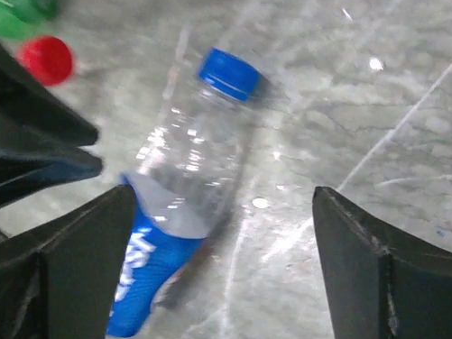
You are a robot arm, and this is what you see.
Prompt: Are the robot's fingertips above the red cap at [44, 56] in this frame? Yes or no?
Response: no

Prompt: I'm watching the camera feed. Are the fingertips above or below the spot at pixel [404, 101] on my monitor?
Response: below

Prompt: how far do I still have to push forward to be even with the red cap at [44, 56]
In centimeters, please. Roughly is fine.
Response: about 12 cm

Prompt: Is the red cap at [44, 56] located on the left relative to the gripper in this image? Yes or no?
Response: yes

